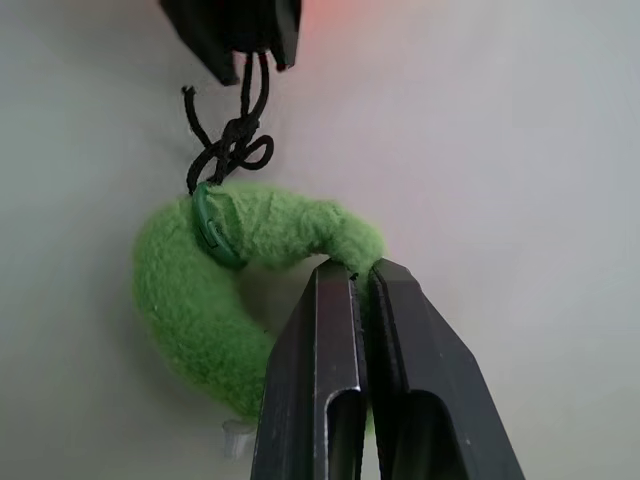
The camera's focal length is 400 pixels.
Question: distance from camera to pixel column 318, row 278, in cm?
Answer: 8 cm

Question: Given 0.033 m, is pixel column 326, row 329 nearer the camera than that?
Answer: No

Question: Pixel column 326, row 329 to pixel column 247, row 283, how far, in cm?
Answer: 5 cm

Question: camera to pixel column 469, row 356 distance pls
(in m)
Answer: 0.06 m

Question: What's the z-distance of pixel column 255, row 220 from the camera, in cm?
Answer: 9 cm

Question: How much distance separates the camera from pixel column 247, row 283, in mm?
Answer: 114 mm

